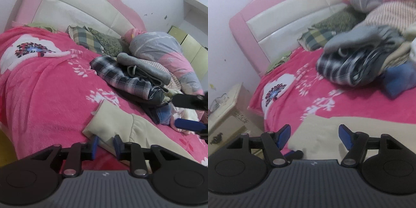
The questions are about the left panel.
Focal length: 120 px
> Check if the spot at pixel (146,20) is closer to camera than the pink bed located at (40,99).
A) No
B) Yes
A) No
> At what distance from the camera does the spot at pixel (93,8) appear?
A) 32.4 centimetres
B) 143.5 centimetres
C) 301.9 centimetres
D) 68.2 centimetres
D) 68.2 centimetres
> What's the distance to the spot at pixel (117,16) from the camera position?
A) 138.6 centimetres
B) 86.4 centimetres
B) 86.4 centimetres
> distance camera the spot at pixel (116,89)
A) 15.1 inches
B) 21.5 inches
A) 15.1 inches
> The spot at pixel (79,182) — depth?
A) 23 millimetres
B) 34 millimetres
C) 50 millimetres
C) 50 millimetres
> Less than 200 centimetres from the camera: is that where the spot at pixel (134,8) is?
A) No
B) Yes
B) Yes
